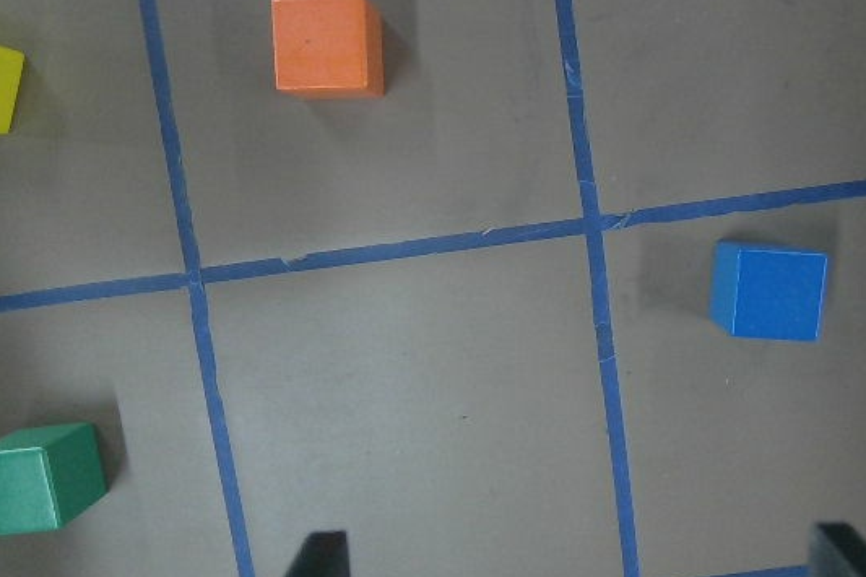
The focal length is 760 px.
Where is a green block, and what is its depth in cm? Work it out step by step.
Location: (47, 467)
Endpoints: (42, 428), (53, 529)
Size in the image = √((53 - 42)² + (529 - 428)²) = 102 px
Actual size ≈ 6.1 cm
Depth = focal length · actual size / size in the image = 760 · 6.1 / 102 = 45.5 cm
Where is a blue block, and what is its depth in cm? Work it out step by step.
Location: (769, 288)
Endpoints: (712, 286), (823, 298)
Size in the image = √((823 - 712)² + (298 - 286)²) = 112 px
Actual size ≈ 6.2 cm
Depth = focal length · actual size / size in the image = 760 · 6.2 / 112 = 42.1 cm
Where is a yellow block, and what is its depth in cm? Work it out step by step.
Location: (7, 59)
Endpoints: (9, 49), (9, 130)
Size in the image = 130 - 49 = 81 px
Actual size ≈ 4.8 cm
Depth = focal length · actual size / size in the image = 760 · 4.8 / 81 = 45.0 cm
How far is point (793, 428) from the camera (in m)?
0.467
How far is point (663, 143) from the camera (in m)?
0.446
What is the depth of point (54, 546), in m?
0.481
